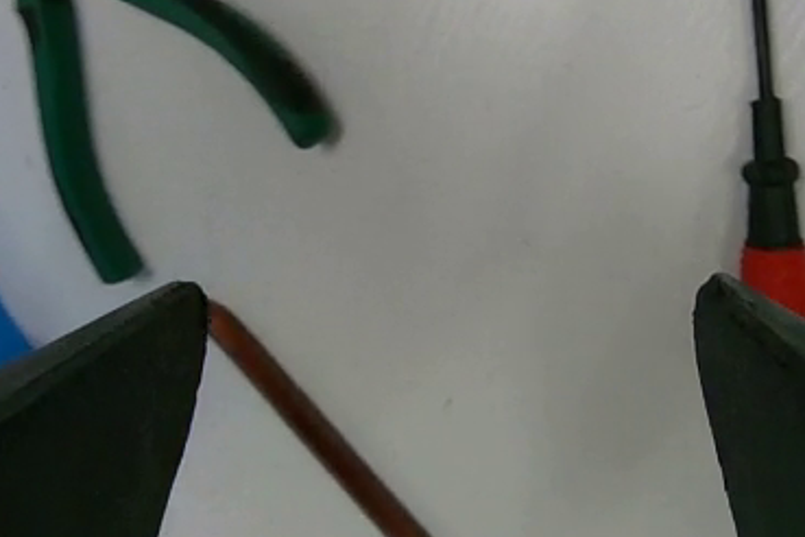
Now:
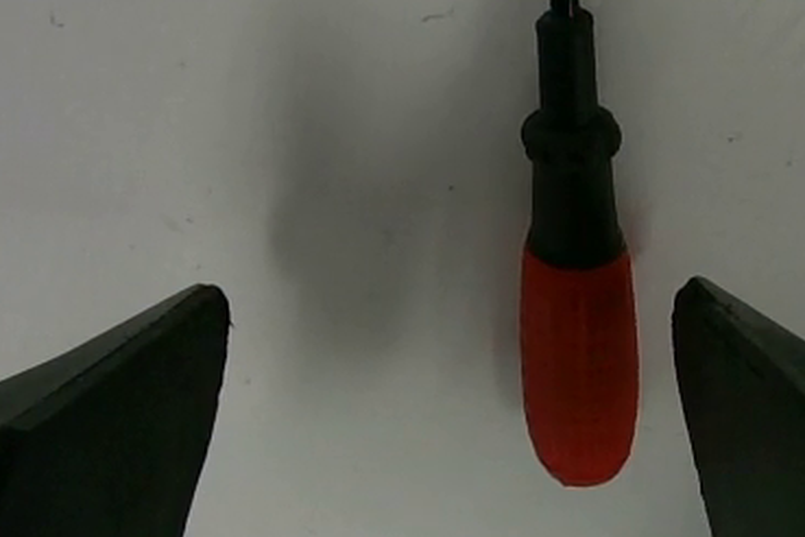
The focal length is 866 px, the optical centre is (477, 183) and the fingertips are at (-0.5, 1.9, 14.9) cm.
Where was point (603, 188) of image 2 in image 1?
[788, 203]
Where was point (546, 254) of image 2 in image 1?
[754, 241]
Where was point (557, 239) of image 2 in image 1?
[761, 230]
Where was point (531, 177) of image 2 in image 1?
[747, 196]
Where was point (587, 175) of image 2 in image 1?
[778, 193]
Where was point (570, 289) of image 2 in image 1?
[769, 263]
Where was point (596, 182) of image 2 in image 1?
[784, 198]
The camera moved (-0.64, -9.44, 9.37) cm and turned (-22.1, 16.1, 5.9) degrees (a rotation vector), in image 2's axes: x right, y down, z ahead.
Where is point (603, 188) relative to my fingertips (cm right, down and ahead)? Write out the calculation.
In image 1: (788, 203)
Lens distortion: small
Without the rotation = (788, 203) rotated by (22.1, -16.1, -5.9) degrees = (525, -159)
Shift in y = -159 - 188 = -347 px
Pixels from centre = -159 - 183 = -342 px
Depth = (focal length * move down - pixels from centre * move ahead) / shift = (866 * (-9.44) - (-342) * 9.37) / (-347) = (-8175.04 - (-3204.54)) / (-347) = -4970.5 / (-347) = 14.3 cm
Right of the camera = (x - centre x) * depth / focal length = (603 - 477) * 14.3 / 866 = 2.1 cm
Down from the camera = (y - centre y) * depth / focal length = (188 - 183) * 14.3 / 866 = 0.1 cm
From the fingertips = (right, down, depth) - fingertips = (2.1, 0.1, 14.3) - (-0.5, 1.9, 14.9) = (2.6, -1.8, -0.6) cm
Between the fingers? maybe
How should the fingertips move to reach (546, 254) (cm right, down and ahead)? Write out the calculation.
In image 1: (754, 241)
Lens distortion: small
Without the rotation = (754, 241) rotated by (22.1, -16.1, -5.9) degrees = (494, -116)
Shift in y = -116 - 254 = -370 px
Pixels from centre = -116 - 183 = -299 px
Depth = (focal length * move down - pixels from centre * move ahead) / shift = (866 * (-9.44) - (-299) * 9.37) / (-370) = (-8175.04 - (-2801.63)) / (-370) = -5373.41 / (-370) = 14.5 cm
Right of the camera = (x - centre x) * depth / focal length = (546 - 477) * 14.5 / 866 = 1.2 cm
Down from the camera = (y - centre y) * depth / focal length = (254 - 183) * 14.5 / 866 = 1.2 cm
From the fingertips = (right, down, depth) - fingertips = (1.2, 1.2, 14.5) - (-0.5, 1.9, 14.9) = (1.7, -0.7, -0.4) cm
Between the fingers? yes
